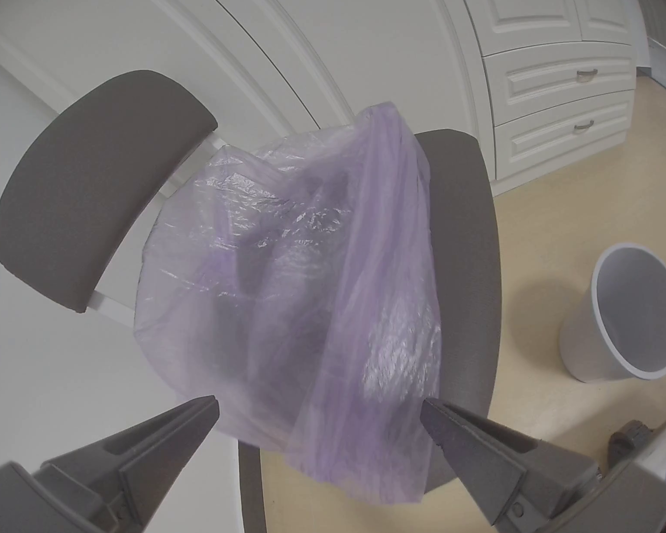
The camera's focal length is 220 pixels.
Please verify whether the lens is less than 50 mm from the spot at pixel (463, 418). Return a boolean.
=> False
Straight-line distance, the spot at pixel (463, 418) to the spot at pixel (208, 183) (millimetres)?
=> Roughly 276 mm
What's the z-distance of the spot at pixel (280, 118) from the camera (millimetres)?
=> Roughly 414 mm
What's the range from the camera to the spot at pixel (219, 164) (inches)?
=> Roughly 8.6 in
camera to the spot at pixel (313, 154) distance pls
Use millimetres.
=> Roughly 265 mm
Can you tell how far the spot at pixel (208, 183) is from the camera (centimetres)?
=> Roughly 21.4 cm
